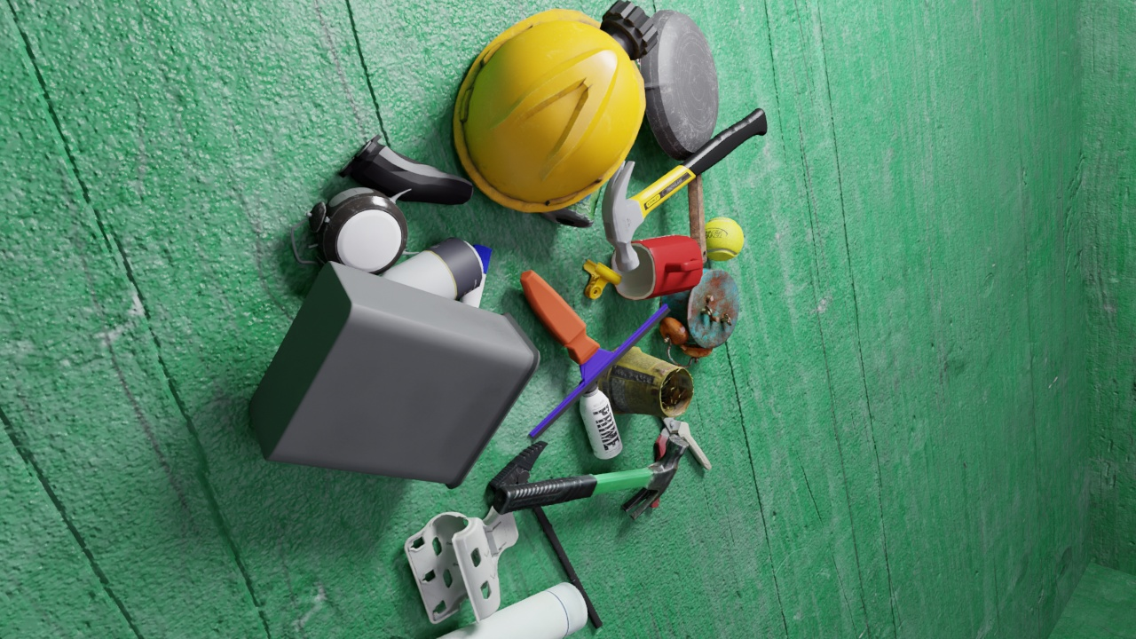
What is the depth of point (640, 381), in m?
1.066
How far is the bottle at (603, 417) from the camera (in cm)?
110.7
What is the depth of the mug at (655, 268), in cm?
110.5
